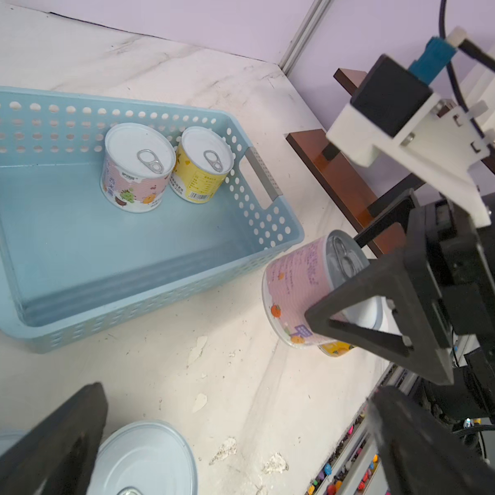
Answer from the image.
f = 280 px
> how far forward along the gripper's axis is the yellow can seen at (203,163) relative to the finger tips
11.6 inches from the fingertips.
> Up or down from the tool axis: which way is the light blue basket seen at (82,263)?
It's down in the gripper's frame.
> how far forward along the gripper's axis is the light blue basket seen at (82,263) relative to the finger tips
7.1 inches from the fingertips.
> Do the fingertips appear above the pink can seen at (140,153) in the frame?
No.
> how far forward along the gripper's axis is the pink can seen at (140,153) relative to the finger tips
10.1 inches from the fingertips.
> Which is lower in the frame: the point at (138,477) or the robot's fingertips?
In the frame, the point at (138,477) appears lower than the robot's fingertips.
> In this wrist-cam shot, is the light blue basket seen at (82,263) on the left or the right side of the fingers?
I'm going with left.
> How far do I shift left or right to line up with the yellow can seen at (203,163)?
It's 1.9 inches left.
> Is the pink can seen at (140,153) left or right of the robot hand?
Looks like left.
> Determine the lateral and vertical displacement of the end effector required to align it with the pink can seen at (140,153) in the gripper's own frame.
The gripper should go 4.5 inches left and 1.3 inches up.
